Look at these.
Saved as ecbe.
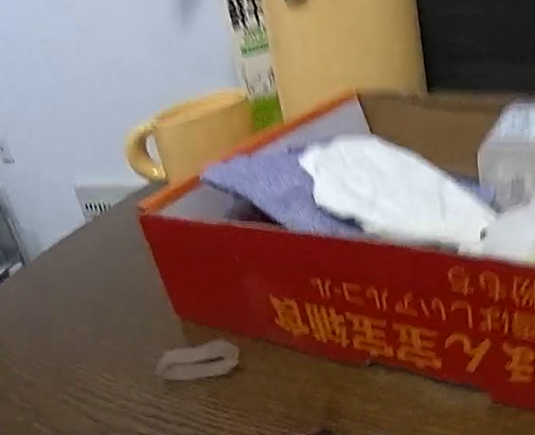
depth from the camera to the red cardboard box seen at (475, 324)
18.6 centimeters or so.

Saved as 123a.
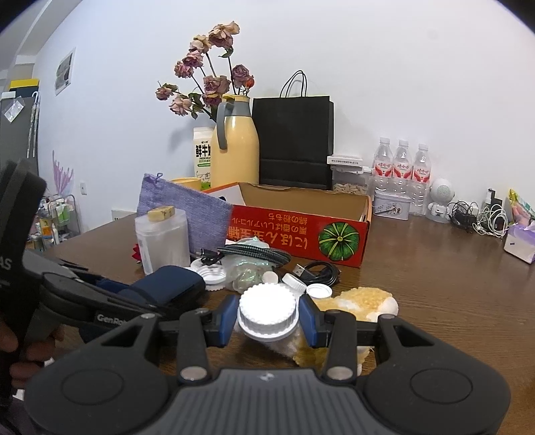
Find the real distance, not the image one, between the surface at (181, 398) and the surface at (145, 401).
Close to 0.8 centimeters.

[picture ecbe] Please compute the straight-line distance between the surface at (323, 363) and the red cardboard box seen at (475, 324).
About 8.6 centimeters, straight-line.

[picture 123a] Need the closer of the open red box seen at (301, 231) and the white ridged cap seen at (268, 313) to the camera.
That's the white ridged cap.

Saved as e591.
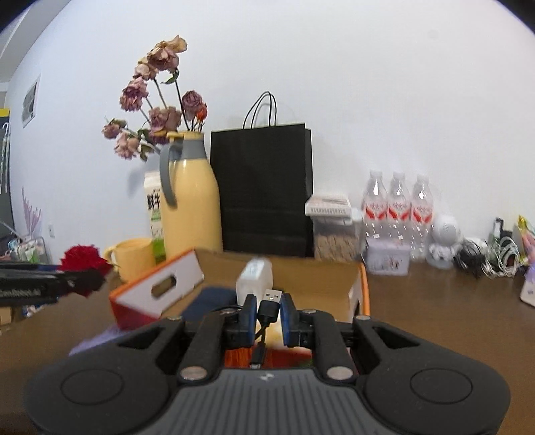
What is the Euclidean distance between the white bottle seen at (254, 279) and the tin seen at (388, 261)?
approx 31.7 centimeters

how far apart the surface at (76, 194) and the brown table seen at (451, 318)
~150.2 centimeters

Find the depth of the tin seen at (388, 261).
Around 50.5 centimeters.

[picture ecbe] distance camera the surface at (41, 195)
I'd say 153.1 centimeters.

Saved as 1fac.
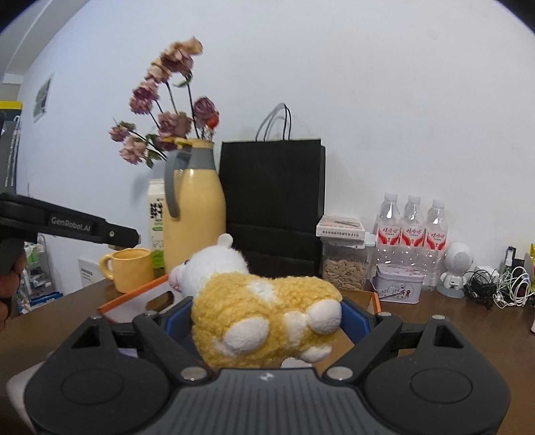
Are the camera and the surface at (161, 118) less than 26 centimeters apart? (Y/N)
N

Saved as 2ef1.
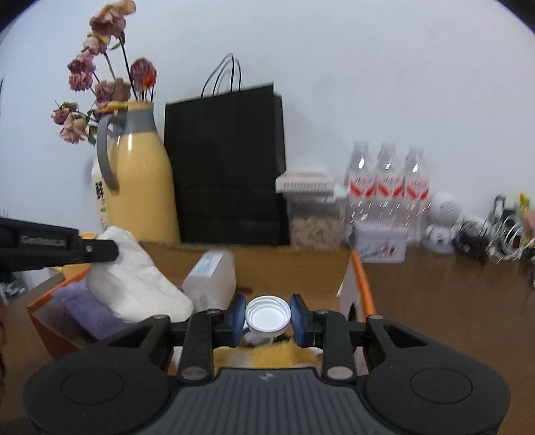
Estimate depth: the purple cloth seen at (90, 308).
19.8 centimeters.

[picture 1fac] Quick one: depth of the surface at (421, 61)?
I'd say 44.0 centimeters.

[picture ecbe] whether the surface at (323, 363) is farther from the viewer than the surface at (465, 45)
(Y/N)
N

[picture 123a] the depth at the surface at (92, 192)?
It's about 134.3 centimeters away.

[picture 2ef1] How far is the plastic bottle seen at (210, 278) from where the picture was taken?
Looks like 26.0 centimeters.

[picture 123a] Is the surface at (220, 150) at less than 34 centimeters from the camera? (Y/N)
N

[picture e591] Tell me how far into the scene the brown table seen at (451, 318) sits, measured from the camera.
About 32.4 centimeters from the camera.

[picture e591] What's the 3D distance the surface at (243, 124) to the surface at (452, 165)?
That's roughly 59.5 centimeters.

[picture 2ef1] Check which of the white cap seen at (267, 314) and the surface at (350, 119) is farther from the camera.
I'd go with the surface at (350, 119).

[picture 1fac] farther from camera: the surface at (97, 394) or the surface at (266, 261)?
The surface at (266, 261) is farther.

